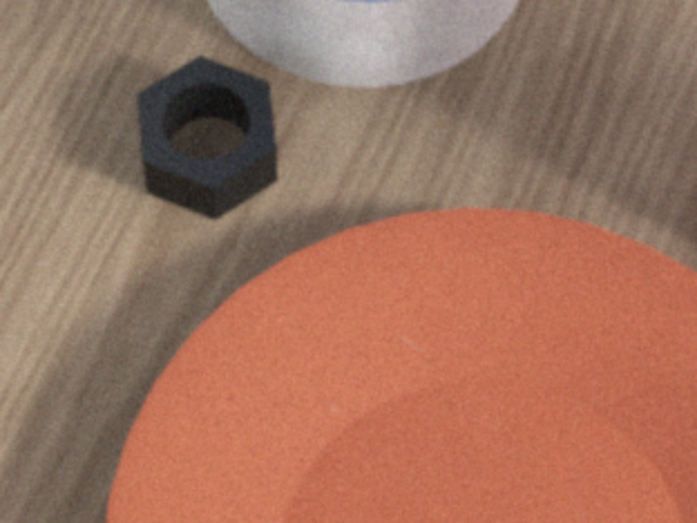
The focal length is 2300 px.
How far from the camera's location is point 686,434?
53.0cm

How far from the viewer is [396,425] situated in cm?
53.5

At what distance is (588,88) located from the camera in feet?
1.906

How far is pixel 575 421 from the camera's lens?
1.760 ft
